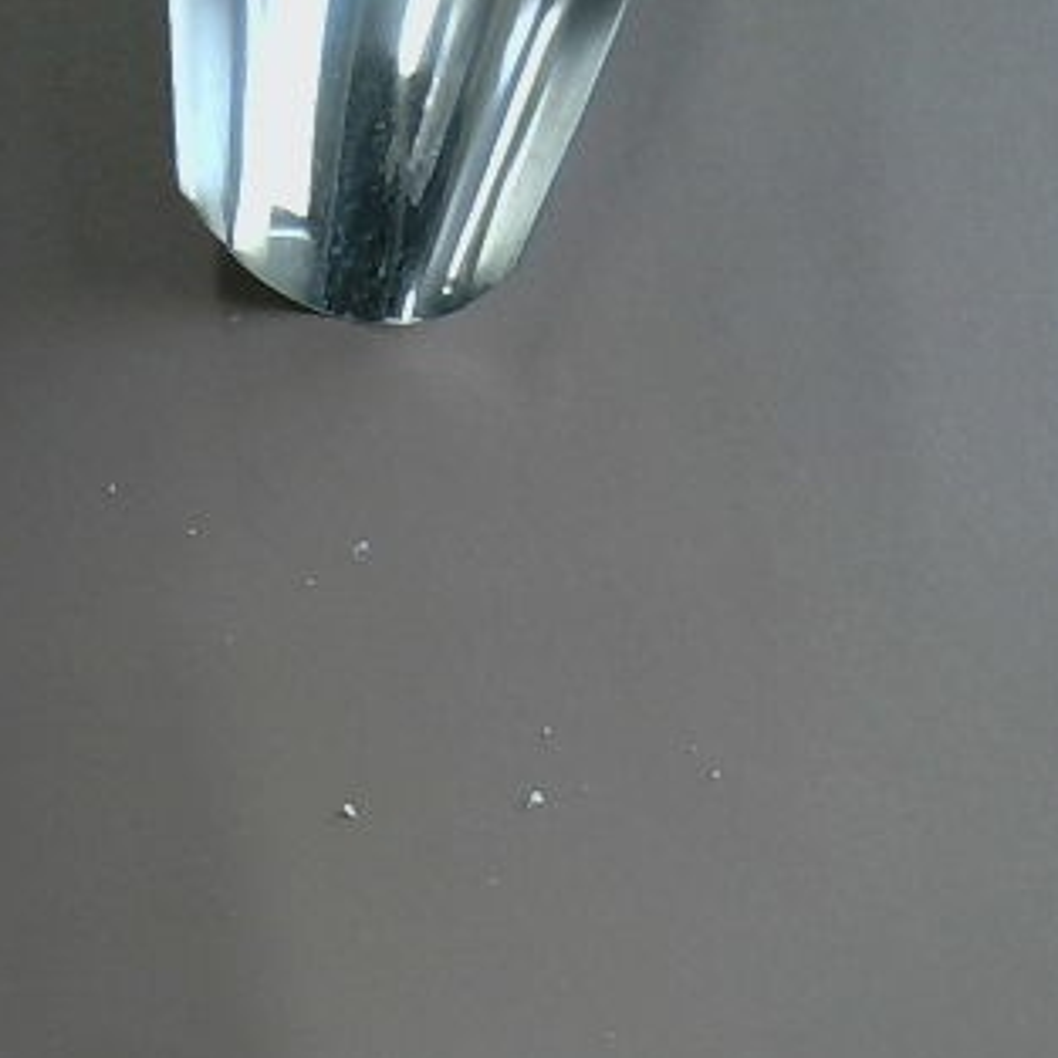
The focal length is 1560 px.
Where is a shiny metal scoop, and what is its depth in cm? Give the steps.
Pixel: (390, 116)
Edges: (174, 133), (572, 133)
Apparent size = 572 - 174 = 398 px
True size ≈ 7.7 cm
Depth = focal length · true size / apparent size = 1560 · 7.7 / 398 = 30.2 cm
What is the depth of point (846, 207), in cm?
32.2
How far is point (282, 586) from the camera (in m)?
0.327
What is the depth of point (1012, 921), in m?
0.333
